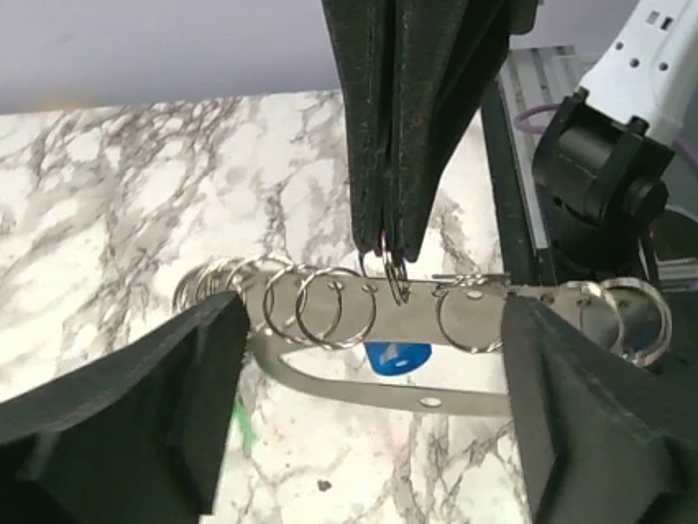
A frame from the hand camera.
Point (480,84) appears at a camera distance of 0.186 meters.
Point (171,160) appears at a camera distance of 0.687 meters.
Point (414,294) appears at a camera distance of 0.173 meters.
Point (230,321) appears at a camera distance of 0.141 meters.
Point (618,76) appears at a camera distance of 0.405 meters.
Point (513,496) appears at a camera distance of 0.416 meters.
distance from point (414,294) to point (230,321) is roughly 0.053 meters
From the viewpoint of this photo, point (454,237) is 0.565 meters away.
